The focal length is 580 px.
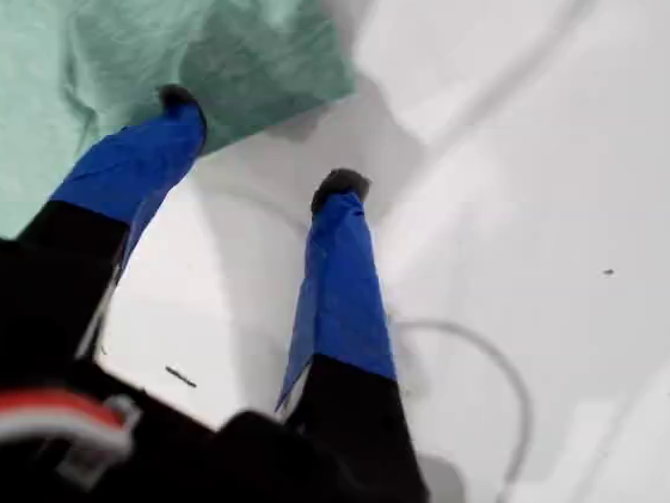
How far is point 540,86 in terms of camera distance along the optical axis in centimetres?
16.1

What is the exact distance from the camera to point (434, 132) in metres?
0.174

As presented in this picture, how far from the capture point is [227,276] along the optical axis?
217 millimetres

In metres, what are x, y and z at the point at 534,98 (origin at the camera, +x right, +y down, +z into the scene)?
(0.055, -0.042, 0.163)

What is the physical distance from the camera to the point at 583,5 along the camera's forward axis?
0.490 ft

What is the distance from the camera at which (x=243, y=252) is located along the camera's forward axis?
0.210 meters

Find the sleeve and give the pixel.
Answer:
[226,49]

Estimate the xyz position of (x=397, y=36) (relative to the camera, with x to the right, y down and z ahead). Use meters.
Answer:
(0.017, -0.060, 0.164)

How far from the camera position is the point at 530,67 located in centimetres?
15.9

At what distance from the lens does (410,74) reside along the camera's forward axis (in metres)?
0.168

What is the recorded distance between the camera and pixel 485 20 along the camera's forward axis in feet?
0.513
